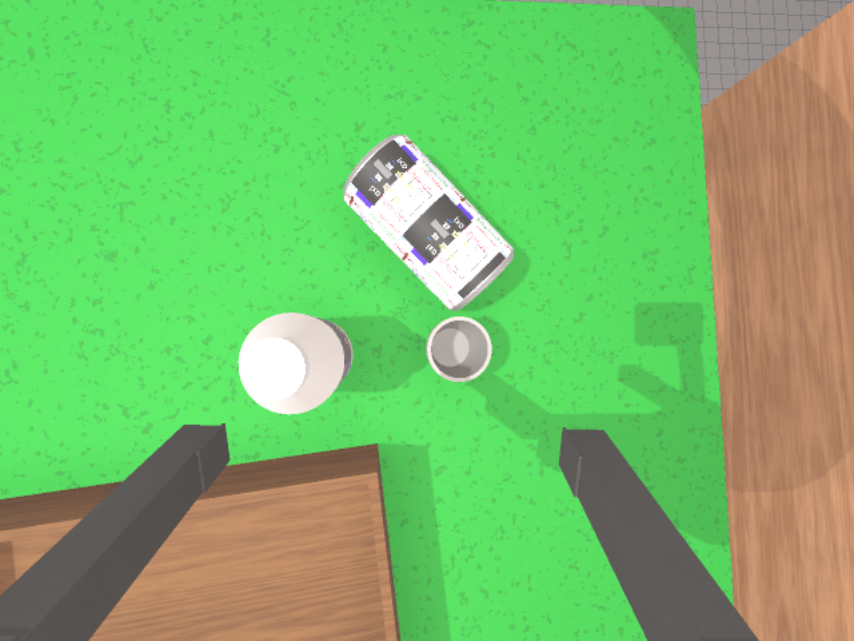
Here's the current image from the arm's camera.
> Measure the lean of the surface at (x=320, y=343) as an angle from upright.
30°
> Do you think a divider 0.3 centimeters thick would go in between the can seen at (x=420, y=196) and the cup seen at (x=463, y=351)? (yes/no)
yes
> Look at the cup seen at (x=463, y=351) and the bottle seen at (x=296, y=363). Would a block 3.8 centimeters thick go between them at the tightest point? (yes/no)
yes
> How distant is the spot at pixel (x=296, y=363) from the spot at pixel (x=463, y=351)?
17.2 centimeters
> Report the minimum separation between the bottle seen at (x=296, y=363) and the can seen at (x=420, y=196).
6.9 centimeters
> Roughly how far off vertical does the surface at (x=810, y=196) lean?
0°
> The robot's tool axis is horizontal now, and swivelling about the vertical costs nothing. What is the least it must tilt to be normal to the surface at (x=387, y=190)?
69°
